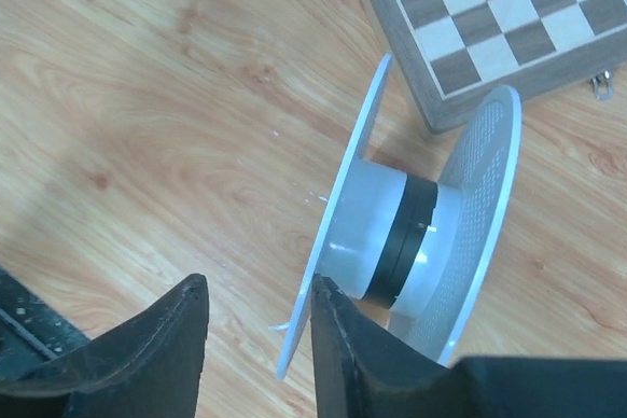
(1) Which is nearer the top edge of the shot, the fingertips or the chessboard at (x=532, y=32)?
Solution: The chessboard at (x=532, y=32)
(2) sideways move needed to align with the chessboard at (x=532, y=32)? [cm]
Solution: 21.0 cm to the right
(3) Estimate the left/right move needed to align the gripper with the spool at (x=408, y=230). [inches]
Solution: 3.0 in to the right
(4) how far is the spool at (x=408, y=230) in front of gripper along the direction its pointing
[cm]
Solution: Approx. 7.2 cm
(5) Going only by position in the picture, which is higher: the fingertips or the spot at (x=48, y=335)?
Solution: The fingertips
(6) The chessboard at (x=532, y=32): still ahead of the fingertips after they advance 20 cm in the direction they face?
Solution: Yes
